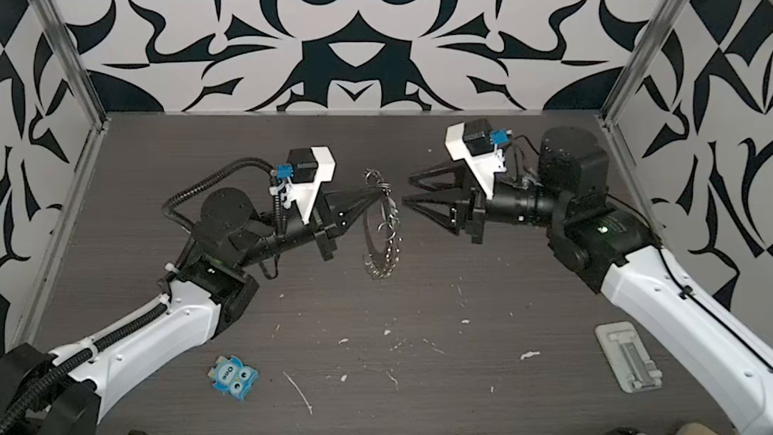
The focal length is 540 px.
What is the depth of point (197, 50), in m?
1.134
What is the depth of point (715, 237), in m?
0.948
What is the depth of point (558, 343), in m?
0.894
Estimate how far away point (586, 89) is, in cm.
122.2
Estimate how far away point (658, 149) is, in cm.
111.2
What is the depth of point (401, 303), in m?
0.948
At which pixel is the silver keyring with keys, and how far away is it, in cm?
(410, 277), 97.3 cm
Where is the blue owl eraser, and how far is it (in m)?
(231, 375), 0.850 m
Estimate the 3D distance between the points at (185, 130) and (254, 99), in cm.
17.5
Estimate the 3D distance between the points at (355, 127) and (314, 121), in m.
0.098
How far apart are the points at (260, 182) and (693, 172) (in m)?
0.855
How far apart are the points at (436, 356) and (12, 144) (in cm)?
81.9
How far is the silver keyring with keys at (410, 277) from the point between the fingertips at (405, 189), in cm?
33.4
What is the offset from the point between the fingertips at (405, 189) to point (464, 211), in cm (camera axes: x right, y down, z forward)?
6.0, 2.3, -5.9
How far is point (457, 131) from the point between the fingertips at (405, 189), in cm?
11.6
